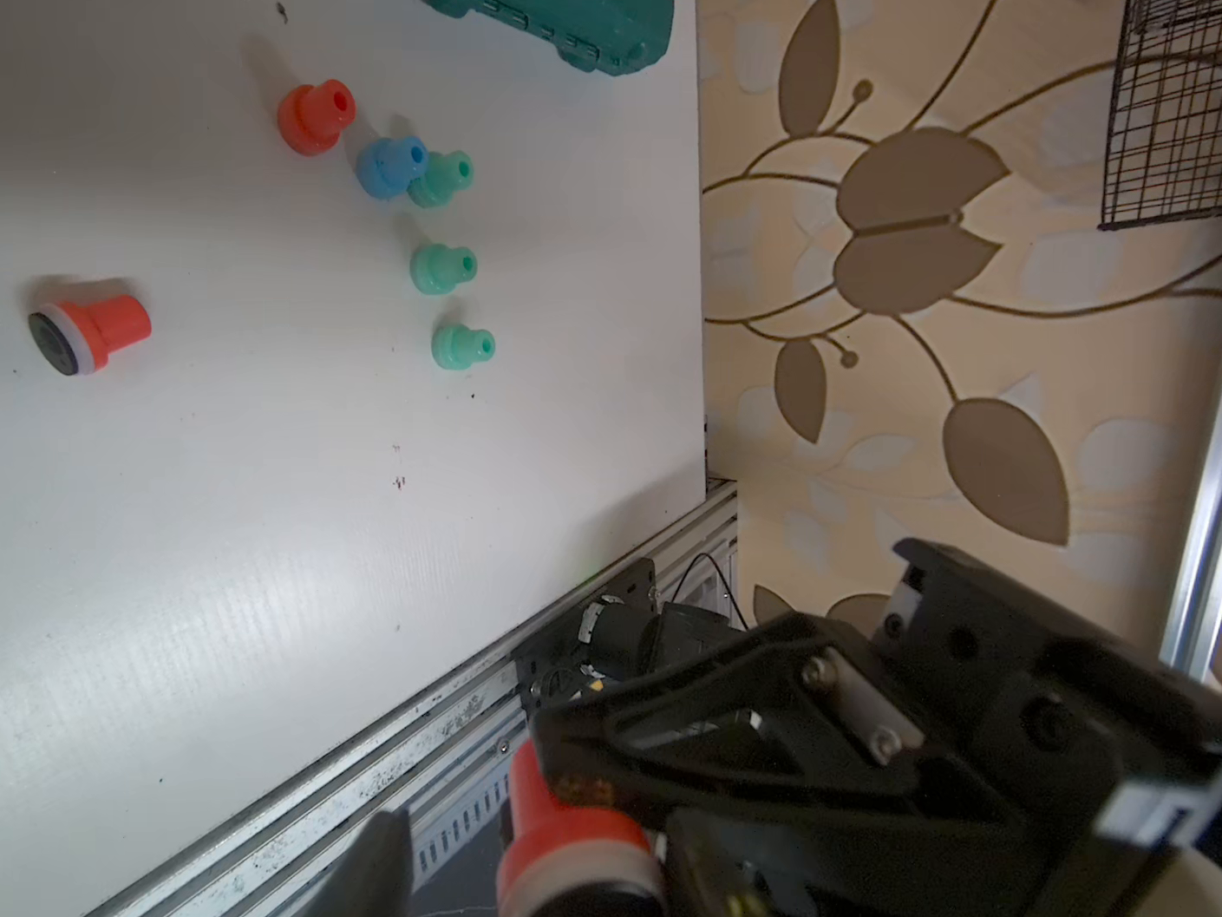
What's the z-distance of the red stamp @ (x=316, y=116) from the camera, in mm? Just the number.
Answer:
271
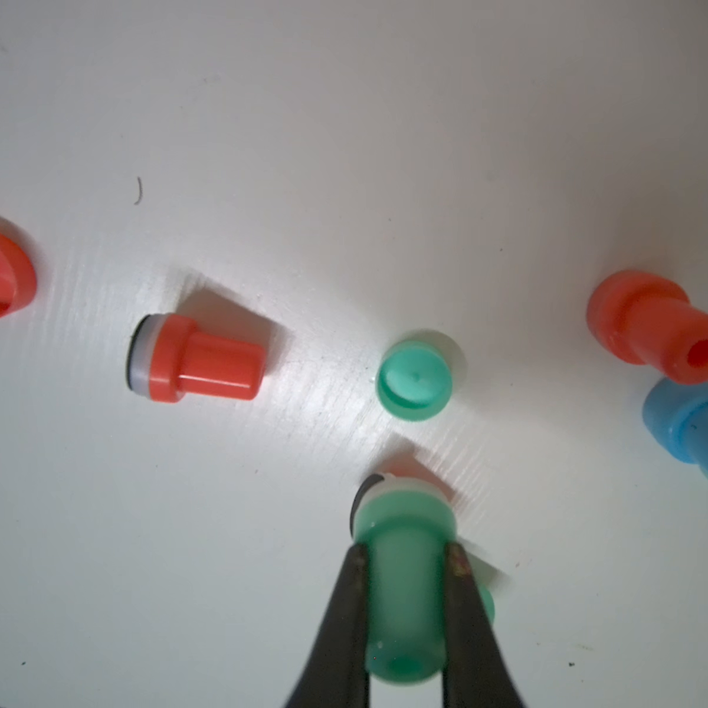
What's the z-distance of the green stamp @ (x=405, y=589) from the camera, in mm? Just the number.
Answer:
76
